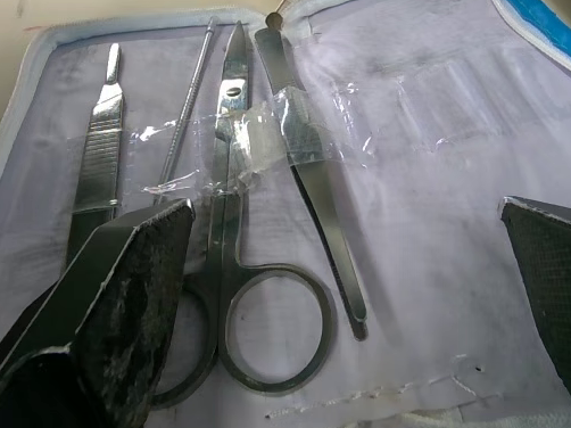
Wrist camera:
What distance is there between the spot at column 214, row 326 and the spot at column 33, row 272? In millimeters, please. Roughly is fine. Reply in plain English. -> Around 41 millimetres.
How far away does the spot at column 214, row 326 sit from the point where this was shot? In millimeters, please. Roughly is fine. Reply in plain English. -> It's about 90 millimetres away.
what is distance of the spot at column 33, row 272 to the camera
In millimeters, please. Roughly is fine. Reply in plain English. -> Close to 97 millimetres.
